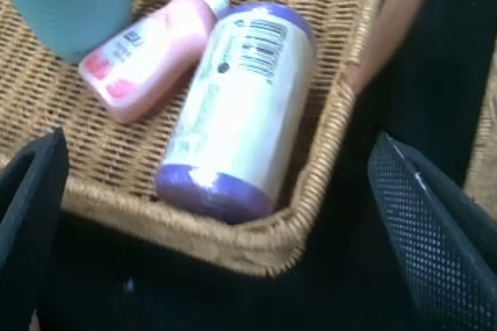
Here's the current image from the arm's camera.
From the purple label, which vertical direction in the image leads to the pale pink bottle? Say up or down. up
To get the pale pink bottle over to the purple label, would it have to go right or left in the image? right
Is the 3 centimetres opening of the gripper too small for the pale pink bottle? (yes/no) yes
